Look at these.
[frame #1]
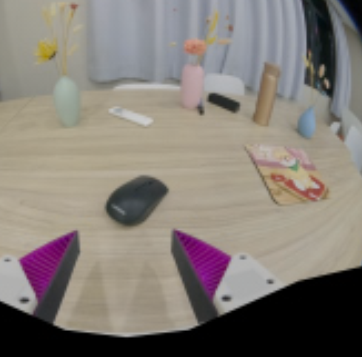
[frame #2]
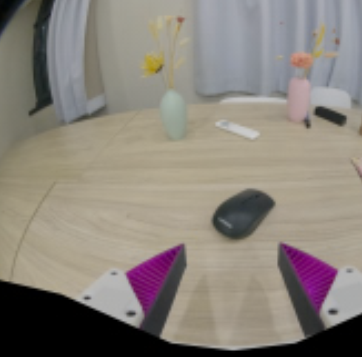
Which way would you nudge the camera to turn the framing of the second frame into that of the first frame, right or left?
right
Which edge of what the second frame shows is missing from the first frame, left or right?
left
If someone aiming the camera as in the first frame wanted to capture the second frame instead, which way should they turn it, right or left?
left
